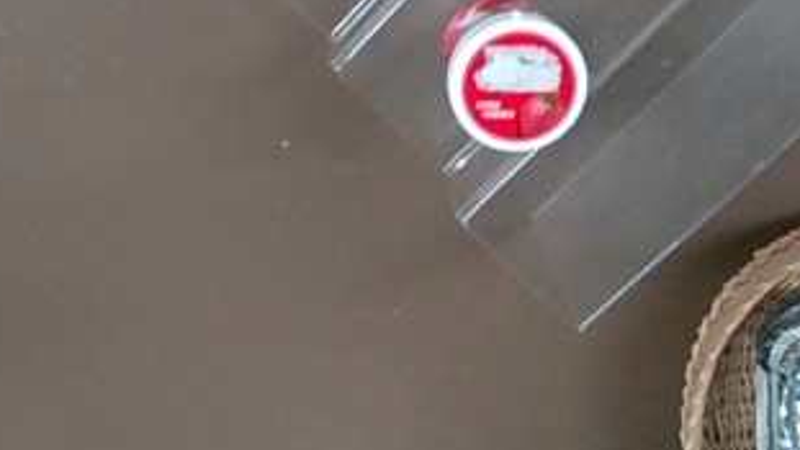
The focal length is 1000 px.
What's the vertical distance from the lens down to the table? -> 0.56 m
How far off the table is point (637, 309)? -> 0.00 m
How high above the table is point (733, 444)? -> 0.06 m
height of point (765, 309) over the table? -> 0.05 m
